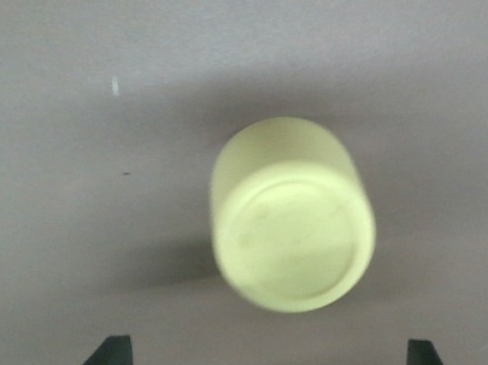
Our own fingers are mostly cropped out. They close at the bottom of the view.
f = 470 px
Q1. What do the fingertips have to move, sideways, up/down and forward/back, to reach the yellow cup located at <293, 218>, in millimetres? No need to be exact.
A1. right 7, up 47 and back 1

